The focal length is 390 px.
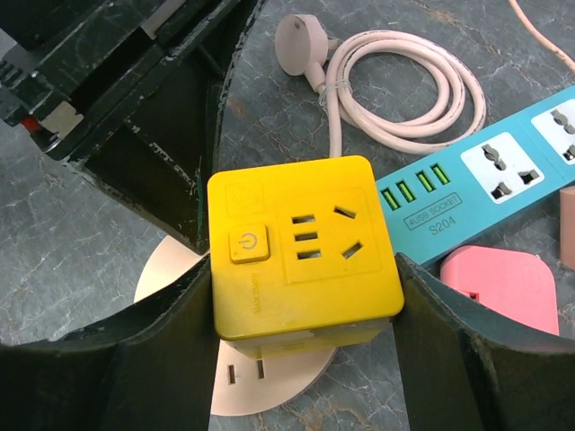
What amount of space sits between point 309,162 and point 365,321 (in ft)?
0.189

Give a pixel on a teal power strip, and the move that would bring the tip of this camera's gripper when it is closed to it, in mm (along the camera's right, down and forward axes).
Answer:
(509,175), offset (109, -39, 48)

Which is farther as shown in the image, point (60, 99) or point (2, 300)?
point (2, 300)

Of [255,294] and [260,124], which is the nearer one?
[255,294]

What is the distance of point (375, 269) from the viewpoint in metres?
0.120

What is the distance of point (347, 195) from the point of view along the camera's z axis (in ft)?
0.431

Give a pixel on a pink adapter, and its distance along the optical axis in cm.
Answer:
(500,287), 19.0 cm

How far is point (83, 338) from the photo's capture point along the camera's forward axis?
0.241 feet

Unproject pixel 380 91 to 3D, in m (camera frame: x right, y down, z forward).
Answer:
(0.063, -0.084, 0.258)

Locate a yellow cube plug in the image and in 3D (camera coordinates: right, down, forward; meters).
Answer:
(303, 251), at (0.005, 0.012, 0.124)

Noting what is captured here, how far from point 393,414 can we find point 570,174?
15.6 centimetres

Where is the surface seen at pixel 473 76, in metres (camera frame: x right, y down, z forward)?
(0.126, -0.094, 0.254)

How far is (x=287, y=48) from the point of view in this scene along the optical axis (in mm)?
257

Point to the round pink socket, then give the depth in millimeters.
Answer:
(240,386), 177 millimeters

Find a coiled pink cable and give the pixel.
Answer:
(402, 90)

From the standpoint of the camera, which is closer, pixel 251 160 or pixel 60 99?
pixel 60 99

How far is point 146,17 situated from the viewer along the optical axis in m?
0.123

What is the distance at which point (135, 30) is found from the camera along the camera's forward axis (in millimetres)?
124

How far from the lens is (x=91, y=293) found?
219 millimetres

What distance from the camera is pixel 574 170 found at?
19.7cm

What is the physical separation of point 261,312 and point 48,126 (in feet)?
0.274

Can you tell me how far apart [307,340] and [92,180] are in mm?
94
